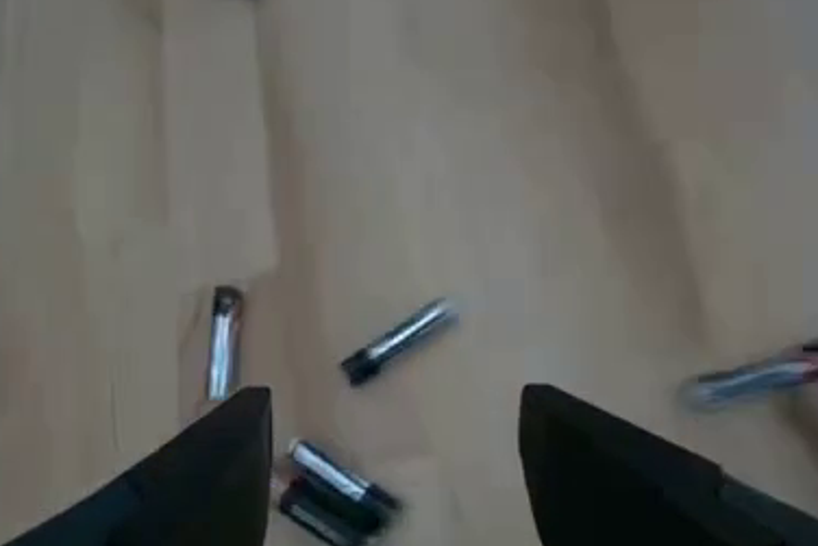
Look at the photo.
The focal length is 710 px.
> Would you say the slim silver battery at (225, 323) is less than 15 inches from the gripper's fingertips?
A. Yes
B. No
A
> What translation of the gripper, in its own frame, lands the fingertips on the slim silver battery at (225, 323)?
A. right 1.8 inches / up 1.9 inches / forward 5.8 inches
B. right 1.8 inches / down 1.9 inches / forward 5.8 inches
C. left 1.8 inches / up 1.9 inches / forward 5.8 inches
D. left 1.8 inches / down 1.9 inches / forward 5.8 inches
D
